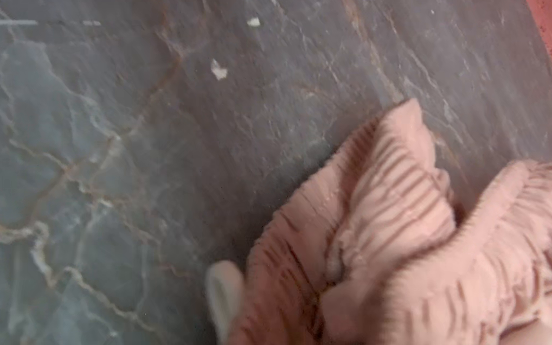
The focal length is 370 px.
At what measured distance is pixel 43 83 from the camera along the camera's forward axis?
98mm

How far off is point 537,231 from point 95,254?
0.451 ft

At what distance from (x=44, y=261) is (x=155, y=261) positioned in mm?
25

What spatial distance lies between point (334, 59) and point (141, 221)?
4.27 inches

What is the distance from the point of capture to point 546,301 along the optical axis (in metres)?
0.111

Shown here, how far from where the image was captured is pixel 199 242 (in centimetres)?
10.9

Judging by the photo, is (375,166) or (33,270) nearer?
(33,270)

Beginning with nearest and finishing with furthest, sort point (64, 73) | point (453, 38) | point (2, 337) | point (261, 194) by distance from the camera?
point (2, 337) → point (64, 73) → point (261, 194) → point (453, 38)

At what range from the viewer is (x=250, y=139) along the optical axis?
0.129m

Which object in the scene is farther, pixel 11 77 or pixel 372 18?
pixel 372 18

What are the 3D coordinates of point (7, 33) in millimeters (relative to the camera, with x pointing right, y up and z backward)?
(-67, 32, -97)

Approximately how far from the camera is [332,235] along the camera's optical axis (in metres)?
0.115

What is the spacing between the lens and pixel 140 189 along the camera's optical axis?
0.104 m

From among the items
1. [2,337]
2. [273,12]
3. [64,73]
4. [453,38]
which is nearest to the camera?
[2,337]

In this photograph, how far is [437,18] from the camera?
0.776 ft

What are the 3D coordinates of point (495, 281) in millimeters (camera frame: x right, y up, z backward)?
(67, -31, -107)

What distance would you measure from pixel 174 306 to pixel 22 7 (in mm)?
83

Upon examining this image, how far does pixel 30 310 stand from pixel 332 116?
11.7 cm

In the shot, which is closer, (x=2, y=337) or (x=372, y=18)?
(x=2, y=337)

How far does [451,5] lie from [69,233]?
0.272 meters

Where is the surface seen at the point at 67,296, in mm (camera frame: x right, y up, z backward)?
(-48, -27, -88)

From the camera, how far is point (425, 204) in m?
0.106

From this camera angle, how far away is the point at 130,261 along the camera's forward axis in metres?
0.098
